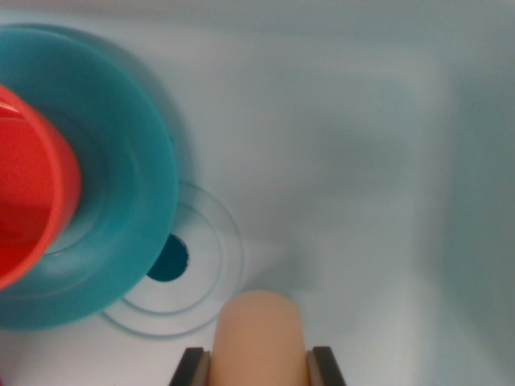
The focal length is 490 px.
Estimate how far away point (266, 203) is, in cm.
17.9
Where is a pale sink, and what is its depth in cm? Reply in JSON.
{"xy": [354, 145], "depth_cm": 17.9}
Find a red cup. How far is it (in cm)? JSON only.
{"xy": [29, 185], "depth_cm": 16.7}
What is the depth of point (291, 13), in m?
0.159
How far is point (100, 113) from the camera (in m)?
0.162
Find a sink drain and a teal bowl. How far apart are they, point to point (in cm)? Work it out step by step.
Sink drain: at (169, 260), depth ≈ 17.9 cm
Teal bowl: at (121, 201), depth ≈ 16.6 cm
Difference in the image plane ≈ 2.6 cm
Depth difference = 17.9 − 16.6 = 1.3 cm
Straight-line distance = √(difference in the image plane² + depth difference²) = √(2.6² + 1.3²) = 2.9 cm
